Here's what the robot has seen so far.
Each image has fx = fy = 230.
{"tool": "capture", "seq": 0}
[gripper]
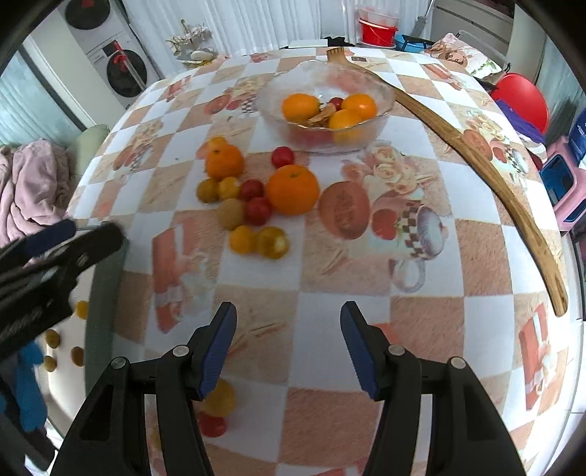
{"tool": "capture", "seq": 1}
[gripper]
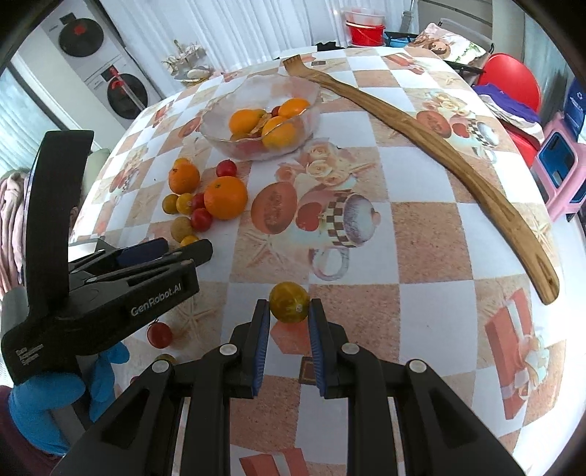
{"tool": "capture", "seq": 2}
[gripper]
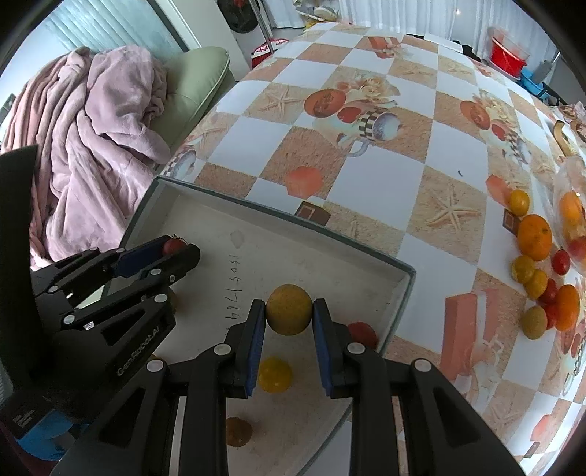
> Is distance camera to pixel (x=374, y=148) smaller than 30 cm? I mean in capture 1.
yes
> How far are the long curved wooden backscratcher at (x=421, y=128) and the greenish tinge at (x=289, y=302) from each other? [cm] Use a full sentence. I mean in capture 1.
The distance separating the long curved wooden backscratcher at (x=421, y=128) and the greenish tinge at (x=289, y=302) is roughly 20.4 cm.
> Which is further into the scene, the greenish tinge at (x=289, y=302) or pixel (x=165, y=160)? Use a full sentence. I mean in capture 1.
Seen from the camera, of the greenish tinge at (x=289, y=302) and pixel (x=165, y=160) the further one is pixel (x=165, y=160).
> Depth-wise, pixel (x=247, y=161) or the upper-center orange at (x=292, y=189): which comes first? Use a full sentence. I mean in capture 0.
In the comparison between pixel (x=247, y=161) and the upper-center orange at (x=292, y=189), the closer to the camera is the upper-center orange at (x=292, y=189).
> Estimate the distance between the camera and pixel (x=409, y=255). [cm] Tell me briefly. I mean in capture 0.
Looking through the camera, pixel (x=409, y=255) is about 14.7 cm away.
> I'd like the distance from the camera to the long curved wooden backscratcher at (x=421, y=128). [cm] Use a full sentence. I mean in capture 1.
The camera sees the long curved wooden backscratcher at (x=421, y=128) at a depth of 16.9 cm.
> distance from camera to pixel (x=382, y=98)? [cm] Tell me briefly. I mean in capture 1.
The depth at pixel (x=382, y=98) is 21.6 cm.
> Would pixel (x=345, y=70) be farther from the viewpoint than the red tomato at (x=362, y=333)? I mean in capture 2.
yes
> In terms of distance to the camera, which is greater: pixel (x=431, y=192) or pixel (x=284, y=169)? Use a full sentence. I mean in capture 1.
Depth comparison of pixel (x=431, y=192) and pixel (x=284, y=169): the farther is pixel (x=284, y=169).
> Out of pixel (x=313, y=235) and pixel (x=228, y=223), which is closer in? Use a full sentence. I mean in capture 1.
Of pixel (x=313, y=235) and pixel (x=228, y=223), the shallower in depth is pixel (x=313, y=235).
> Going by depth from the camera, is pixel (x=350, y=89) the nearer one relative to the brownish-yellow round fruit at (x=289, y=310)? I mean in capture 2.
no
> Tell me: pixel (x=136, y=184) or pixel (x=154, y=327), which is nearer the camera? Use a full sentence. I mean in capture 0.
Comparing pixel (x=136, y=184) with pixel (x=154, y=327), the nearer to the camera is pixel (x=154, y=327).
